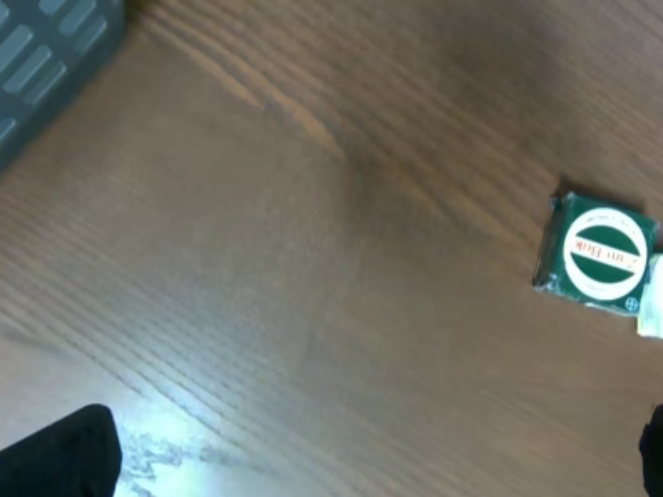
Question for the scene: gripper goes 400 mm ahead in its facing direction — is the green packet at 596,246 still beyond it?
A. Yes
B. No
B
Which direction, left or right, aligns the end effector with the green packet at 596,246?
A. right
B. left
A
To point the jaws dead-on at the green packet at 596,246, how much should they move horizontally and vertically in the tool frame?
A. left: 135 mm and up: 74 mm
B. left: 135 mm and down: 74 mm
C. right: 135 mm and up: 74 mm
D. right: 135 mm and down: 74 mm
D
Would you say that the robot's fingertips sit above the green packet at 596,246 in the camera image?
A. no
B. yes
A
